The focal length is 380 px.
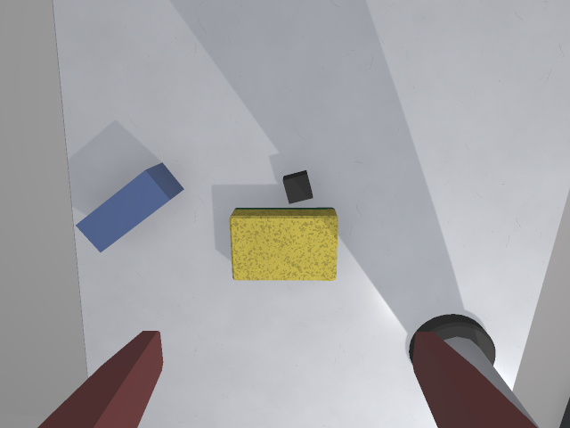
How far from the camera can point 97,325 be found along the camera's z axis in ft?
1.45

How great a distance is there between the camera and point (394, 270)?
0.41 meters

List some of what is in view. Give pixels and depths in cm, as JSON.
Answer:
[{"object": "block", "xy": [129, 206], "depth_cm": 35.3}, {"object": "cube", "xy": [297, 186], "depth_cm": 36.5}, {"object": "sponge", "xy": [284, 243], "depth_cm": 37.2}]

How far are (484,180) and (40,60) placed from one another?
1.38m

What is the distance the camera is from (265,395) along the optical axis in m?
0.46

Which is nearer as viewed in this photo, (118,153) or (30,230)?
(118,153)

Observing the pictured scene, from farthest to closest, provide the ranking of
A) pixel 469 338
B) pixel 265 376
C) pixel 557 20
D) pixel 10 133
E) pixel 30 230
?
pixel 30 230 → pixel 10 133 → pixel 265 376 → pixel 469 338 → pixel 557 20

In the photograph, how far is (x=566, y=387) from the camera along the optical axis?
1.50 metres

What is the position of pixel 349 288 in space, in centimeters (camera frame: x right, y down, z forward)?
(7.2, 8.2, 42.0)

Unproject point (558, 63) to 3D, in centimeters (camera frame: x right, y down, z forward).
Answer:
(25.3, -13.9, 35.0)

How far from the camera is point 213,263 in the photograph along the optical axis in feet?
1.37

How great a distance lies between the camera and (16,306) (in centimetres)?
147.7

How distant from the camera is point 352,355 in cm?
44.4

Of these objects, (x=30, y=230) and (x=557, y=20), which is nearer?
(x=557, y=20)

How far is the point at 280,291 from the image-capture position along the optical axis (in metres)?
0.42

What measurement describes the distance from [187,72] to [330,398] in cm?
40.1

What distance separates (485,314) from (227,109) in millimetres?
357

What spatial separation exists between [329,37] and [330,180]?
0.13 m
